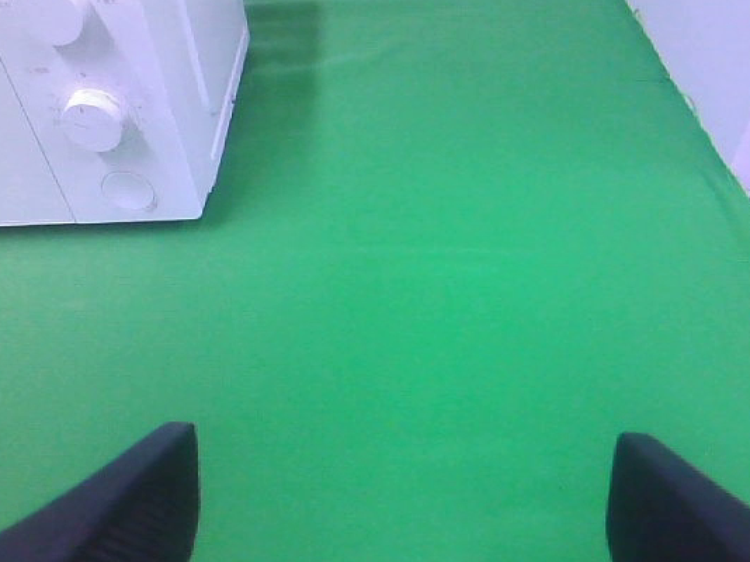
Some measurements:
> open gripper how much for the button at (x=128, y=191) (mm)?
35 mm.
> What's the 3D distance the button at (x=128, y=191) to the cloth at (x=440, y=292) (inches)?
9.2 in.
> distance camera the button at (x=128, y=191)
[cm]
50.1 cm.
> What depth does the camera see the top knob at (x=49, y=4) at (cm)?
39.0 cm.
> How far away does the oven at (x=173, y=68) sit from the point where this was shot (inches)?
18.4 in.
